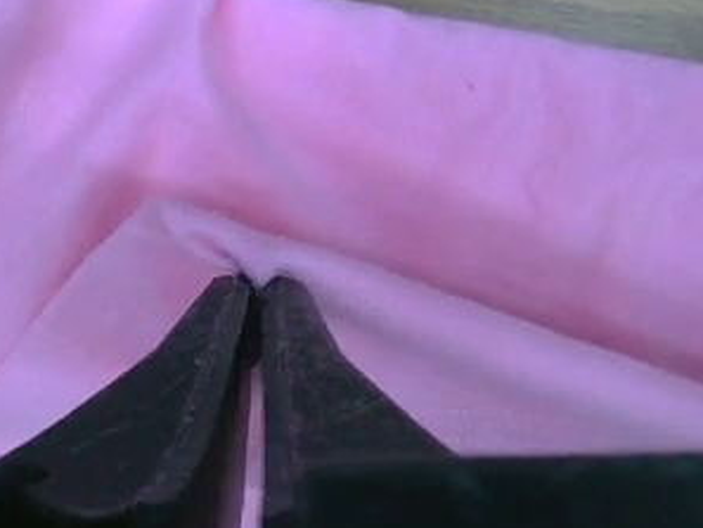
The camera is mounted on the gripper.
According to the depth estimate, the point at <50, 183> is 19 centimeters from the camera.
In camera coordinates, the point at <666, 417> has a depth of 22 centimeters.
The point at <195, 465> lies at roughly 8 centimeters from the camera.
